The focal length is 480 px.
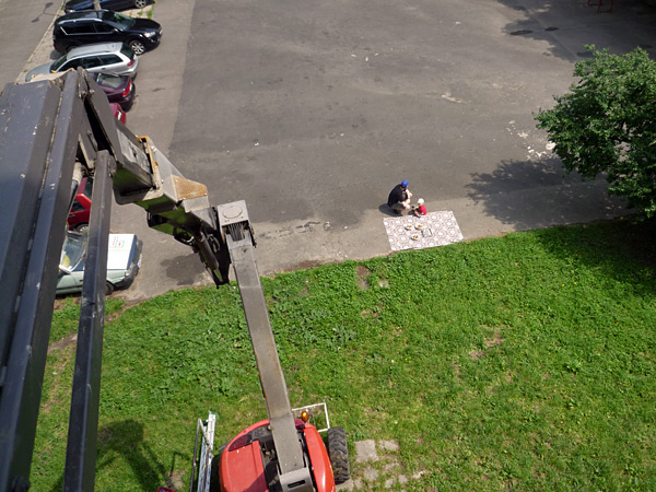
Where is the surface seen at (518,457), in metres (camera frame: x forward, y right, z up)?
(8.23, 3.24, -3.59)

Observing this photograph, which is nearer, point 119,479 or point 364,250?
point 119,479

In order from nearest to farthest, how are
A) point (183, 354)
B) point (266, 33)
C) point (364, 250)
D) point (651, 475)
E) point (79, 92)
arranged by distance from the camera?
1. point (79, 92)
2. point (651, 475)
3. point (183, 354)
4. point (364, 250)
5. point (266, 33)

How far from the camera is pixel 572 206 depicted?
13023mm

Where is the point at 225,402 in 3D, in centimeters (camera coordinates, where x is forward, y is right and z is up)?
(923, -195, -299)

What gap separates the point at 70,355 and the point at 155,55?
47.7 ft

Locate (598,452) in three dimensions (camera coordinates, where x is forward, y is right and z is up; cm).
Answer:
(822, 459, -350)

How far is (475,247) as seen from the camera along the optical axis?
38.9ft

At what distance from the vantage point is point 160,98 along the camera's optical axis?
17.9m

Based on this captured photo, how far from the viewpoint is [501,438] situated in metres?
8.46

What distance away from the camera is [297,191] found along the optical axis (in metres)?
14.0

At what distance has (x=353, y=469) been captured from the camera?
8.28 metres

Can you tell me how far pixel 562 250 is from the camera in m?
11.6

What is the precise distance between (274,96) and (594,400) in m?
13.8

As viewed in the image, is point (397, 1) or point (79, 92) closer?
point (79, 92)

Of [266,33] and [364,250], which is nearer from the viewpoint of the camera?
[364,250]

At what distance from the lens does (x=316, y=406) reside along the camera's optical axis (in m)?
8.95

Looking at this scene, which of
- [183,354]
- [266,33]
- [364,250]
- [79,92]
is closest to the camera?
[79,92]

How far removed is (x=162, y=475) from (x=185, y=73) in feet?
50.9

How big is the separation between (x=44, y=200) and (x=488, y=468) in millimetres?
8066

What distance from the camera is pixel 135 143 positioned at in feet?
16.6

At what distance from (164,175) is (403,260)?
727 centimetres

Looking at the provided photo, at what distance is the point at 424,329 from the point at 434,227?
334cm
